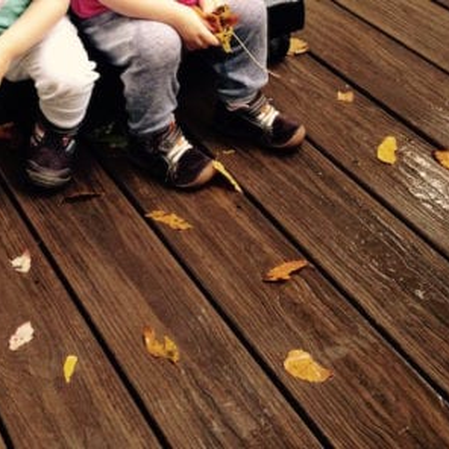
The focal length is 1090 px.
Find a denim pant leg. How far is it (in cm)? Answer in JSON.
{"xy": [140, 65], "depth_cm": 148.7}
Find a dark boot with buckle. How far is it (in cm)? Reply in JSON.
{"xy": [261, 125], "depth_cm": 162.4}
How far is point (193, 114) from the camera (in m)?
1.705
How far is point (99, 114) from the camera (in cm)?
165.4
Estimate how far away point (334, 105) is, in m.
1.729
